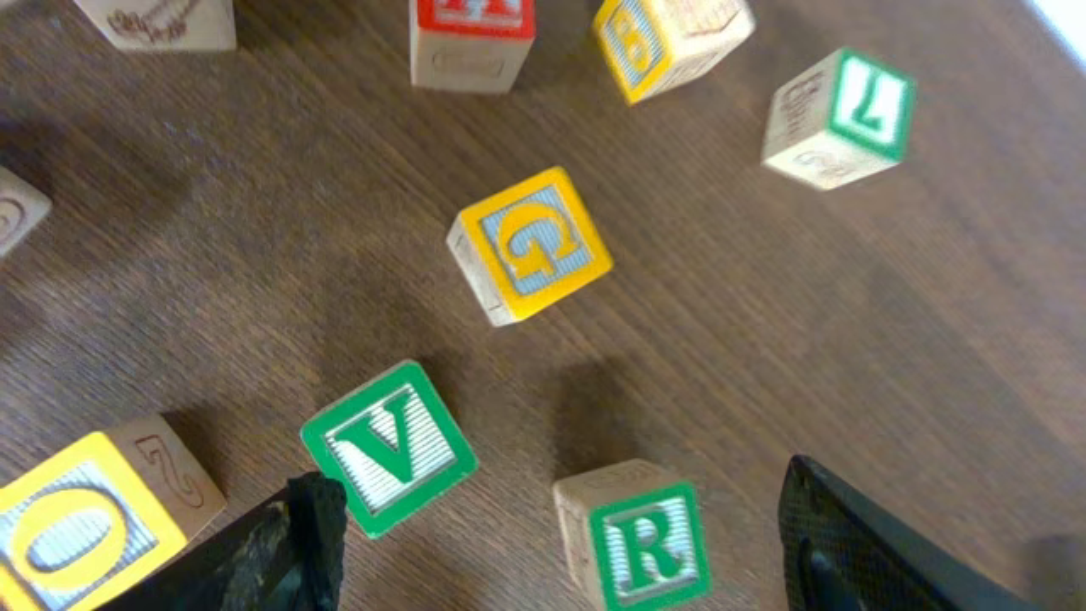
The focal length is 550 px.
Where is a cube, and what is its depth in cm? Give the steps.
Location: (842, 107)
Opposite edges: (776, 94), (904, 149)
Span in pixels = √((904 − 776)² + (149 − 94)²) = 139 px
Physical span ≈ 4.4 cm
Depth = focal length × physical span ÷ span in pixels = 550 × 4.4 ÷ 139 = 17.4 cm
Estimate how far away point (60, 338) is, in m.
0.136
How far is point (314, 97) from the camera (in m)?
0.157
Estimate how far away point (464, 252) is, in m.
0.147
